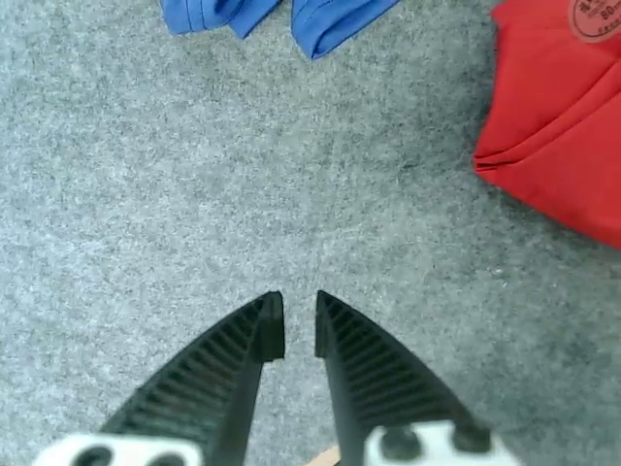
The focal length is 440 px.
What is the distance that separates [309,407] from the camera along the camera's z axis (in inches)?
8.56

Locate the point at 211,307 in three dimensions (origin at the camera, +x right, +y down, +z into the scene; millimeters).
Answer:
(-43, 37, 210)

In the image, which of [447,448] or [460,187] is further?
[460,187]

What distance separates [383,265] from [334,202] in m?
0.040

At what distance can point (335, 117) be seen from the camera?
0.198m

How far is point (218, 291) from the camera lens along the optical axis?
8.25 inches

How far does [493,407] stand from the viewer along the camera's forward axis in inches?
8.92

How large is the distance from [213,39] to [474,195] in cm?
13.5

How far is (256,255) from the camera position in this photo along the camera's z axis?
20.9cm

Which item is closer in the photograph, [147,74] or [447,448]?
[447,448]

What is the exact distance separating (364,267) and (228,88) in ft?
0.340

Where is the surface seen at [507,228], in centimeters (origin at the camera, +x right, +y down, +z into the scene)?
(9.6, -0.1, 20.7)

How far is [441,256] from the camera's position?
21.4 cm

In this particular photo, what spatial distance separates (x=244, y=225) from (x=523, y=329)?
14.6 centimetres

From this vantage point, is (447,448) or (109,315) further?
(109,315)

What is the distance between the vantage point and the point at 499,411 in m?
0.227

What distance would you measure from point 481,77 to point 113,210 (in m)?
0.174

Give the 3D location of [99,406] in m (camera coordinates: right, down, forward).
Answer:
(-0.099, 0.086, 0.217)

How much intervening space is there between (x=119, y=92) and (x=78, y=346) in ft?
0.394

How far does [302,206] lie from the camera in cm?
20.9

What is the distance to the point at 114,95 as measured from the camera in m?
0.192
